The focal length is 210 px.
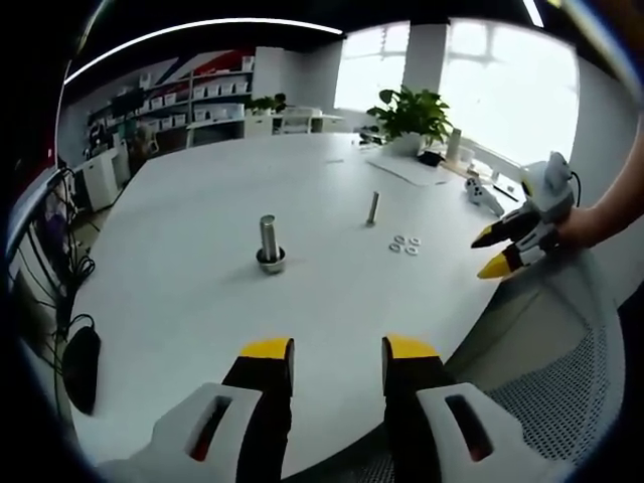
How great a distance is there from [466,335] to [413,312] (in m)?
0.075

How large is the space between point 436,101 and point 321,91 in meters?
3.937

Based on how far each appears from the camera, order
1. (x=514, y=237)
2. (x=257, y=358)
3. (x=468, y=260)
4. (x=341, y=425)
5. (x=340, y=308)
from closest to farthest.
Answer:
(x=257, y=358) → (x=341, y=425) → (x=340, y=308) → (x=514, y=237) → (x=468, y=260)

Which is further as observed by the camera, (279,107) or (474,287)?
(279,107)

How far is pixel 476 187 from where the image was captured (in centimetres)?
55.2

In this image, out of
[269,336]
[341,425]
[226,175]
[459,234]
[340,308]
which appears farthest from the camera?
[226,175]

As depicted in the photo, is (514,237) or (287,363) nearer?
(287,363)

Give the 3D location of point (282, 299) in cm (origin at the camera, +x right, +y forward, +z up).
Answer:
(-5.7, 22.2, -5.9)

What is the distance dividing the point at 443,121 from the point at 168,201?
113.8 centimetres

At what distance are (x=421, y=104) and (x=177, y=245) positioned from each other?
105.8 cm

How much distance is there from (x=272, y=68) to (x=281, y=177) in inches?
195.87

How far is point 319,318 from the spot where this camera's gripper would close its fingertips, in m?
0.089

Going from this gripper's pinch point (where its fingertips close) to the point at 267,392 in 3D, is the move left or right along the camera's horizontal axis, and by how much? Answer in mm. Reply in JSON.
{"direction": "left", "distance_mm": 22}

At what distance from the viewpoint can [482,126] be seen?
5.962ft

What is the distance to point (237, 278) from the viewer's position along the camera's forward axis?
0.777 ft

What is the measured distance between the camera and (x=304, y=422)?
0.124m

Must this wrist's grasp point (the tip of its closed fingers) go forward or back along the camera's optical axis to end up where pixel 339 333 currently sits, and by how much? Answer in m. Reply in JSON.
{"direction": "forward", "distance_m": 0.073}

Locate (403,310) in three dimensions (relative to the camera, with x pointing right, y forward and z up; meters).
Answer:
(0.078, 0.226, -0.075)

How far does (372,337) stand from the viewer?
0.196 m

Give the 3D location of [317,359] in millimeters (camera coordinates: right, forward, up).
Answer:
(-15, 172, -103)

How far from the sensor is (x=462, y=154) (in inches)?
48.77

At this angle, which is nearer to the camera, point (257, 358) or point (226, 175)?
point (257, 358)

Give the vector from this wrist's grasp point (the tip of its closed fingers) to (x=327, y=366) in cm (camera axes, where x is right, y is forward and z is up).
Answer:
(-0.3, 4.3, -5.8)

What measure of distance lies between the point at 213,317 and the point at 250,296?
4.8 cm

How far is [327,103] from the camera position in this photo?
145.00 inches

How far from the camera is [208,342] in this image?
0.542ft

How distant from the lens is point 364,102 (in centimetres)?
324.5
